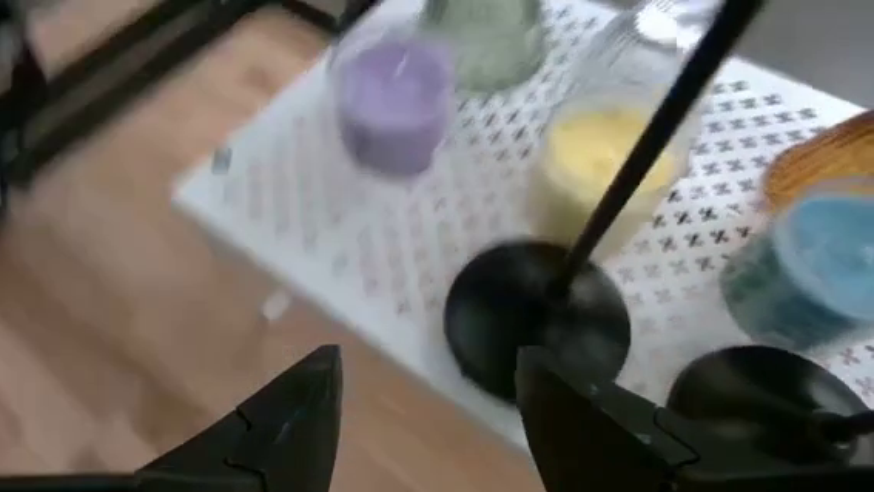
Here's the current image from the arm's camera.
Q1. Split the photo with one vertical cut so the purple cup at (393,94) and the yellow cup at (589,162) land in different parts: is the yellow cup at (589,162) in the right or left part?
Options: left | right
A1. right

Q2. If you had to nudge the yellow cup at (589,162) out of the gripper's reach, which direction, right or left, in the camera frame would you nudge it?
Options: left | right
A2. right

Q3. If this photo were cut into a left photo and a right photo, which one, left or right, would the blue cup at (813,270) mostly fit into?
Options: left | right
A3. right

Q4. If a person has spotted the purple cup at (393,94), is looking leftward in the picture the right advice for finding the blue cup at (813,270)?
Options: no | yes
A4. no

